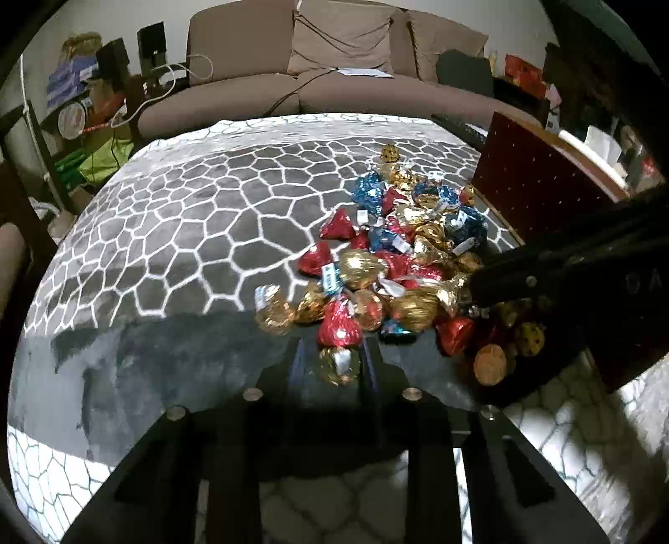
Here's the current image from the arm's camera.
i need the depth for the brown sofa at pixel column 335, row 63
900 millimeters
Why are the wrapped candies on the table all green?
The candies aren't green; their foil wrappers are red, gold and blue.
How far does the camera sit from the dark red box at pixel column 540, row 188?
151 millimeters
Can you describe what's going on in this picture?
A black gripper reaches over a table covered with a grey and white net-patterned cloth, where shiny foil-wrapped candies are piled next to a tipped dark reddish box. Behind the table is a brown sofa with cushions, and assorted items are cluttered off to the left.
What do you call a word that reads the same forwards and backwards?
A palindrome
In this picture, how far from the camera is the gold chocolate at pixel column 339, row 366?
114 millimeters
